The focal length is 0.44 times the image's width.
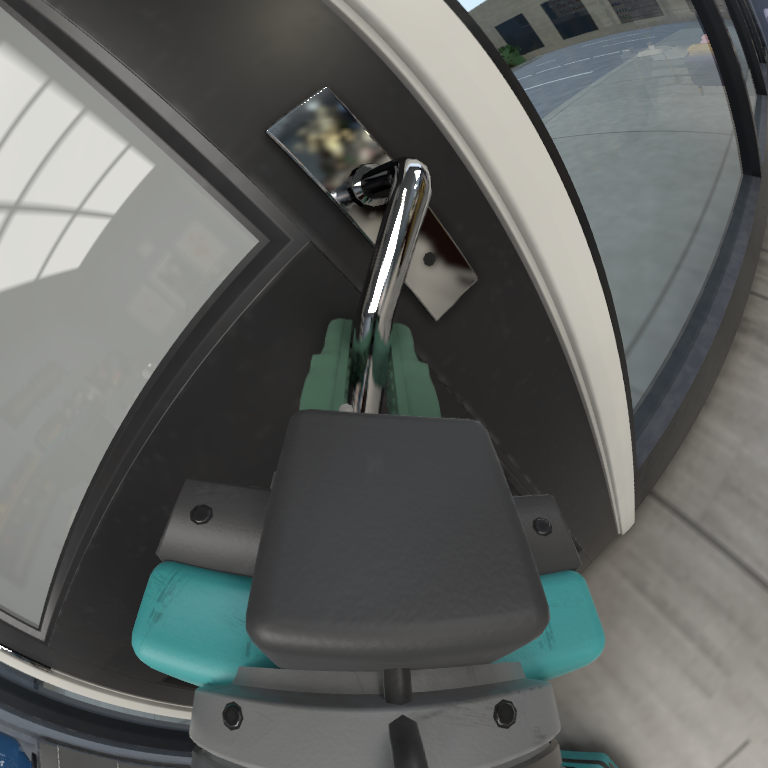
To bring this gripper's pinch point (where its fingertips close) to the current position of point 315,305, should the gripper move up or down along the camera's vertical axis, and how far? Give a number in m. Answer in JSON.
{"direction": "up", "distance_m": 0.019}

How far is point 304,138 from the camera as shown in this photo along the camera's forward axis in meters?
0.13

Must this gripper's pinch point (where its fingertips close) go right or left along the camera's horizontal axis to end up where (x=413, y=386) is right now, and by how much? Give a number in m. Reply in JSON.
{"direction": "right", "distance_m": 0.018}

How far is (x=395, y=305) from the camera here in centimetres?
12.7

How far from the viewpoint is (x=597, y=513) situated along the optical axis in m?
0.53

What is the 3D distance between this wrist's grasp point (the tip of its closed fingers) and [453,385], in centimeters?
9.6

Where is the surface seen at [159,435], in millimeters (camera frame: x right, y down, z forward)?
(-133, 31, 169)

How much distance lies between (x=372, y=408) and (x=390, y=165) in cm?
10.3

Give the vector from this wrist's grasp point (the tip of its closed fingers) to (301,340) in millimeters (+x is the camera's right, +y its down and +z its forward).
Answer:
(-38, -1, 17)

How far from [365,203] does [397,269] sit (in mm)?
62

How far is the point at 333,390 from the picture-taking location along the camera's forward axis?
109 mm

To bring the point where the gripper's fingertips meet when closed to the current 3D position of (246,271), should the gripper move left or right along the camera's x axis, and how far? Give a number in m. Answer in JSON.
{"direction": "left", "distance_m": 0.066}

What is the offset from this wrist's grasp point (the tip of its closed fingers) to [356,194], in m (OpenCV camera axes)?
(-0.006, -0.071, -0.016)

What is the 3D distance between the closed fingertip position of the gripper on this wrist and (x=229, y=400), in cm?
8.8

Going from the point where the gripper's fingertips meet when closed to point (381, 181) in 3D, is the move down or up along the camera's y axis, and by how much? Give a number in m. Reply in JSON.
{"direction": "up", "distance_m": 0.063}

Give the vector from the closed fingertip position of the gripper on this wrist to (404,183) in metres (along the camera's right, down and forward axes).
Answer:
(0.015, -0.050, -0.057)

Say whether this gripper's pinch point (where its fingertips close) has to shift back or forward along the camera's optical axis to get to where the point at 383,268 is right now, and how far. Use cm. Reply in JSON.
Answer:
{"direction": "back", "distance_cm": 4.8}

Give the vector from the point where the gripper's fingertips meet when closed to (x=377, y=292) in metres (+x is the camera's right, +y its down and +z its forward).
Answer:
(0.005, -0.010, -0.045)

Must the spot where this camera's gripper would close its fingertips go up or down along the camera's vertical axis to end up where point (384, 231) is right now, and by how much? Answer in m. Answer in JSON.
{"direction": "up", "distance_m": 0.032}
